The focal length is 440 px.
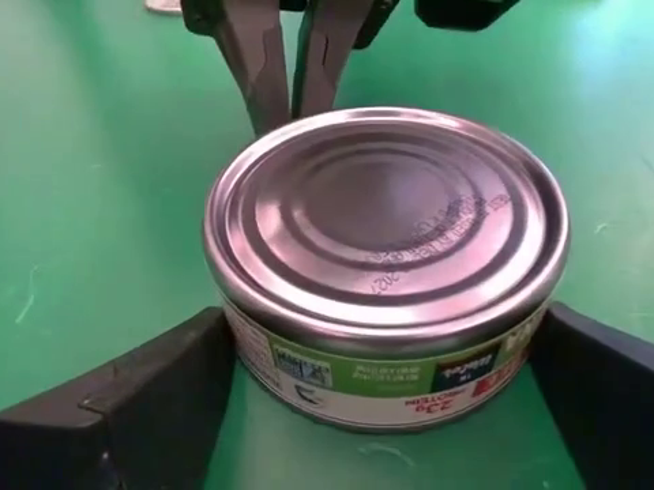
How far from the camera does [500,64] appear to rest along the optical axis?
0.235 m

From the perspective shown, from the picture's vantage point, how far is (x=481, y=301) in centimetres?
7.4

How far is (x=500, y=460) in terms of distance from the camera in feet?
0.301

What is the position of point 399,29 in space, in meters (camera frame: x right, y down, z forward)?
(0.047, -0.138, 0.281)

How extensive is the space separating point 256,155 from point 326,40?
0.187ft

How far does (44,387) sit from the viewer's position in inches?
4.48

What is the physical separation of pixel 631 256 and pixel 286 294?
0.112m

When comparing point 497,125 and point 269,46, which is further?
point 497,125

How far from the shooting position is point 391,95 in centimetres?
21.4

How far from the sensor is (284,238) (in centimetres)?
8.6

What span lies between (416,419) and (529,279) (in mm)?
37

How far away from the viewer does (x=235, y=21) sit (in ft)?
0.444

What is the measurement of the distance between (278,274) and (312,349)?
1.5 centimetres

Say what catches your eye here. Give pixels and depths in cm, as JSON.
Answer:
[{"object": "tin", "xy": [386, 266], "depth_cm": 8.0}]

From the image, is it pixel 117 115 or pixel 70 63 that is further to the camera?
pixel 70 63

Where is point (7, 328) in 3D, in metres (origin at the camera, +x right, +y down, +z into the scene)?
(-0.092, 0.024, 0.129)

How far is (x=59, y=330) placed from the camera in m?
0.127

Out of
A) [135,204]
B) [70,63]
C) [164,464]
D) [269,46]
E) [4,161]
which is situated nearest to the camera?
[164,464]
